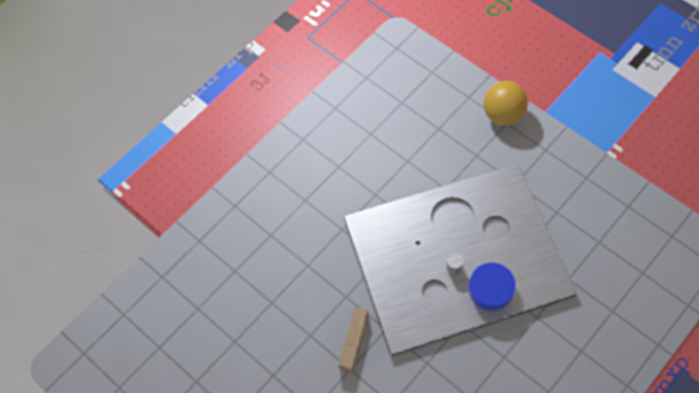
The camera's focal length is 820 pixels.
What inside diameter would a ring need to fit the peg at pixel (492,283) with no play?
1.6 inches.
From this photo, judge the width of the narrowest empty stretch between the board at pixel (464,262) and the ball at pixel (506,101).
1.5 inches.
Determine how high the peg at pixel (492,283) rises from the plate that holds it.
0.6 inches.
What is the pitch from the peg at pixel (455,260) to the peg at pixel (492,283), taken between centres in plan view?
1.5 inches.
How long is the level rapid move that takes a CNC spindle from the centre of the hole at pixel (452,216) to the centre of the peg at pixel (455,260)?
2.0 inches.
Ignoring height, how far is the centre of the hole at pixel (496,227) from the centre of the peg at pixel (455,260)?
2.2 inches.
